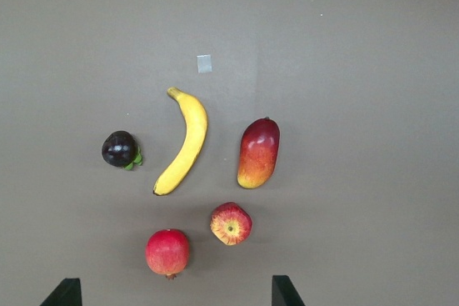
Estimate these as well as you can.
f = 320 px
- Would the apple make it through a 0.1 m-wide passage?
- yes
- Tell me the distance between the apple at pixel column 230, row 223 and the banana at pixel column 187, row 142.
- 0.152 m
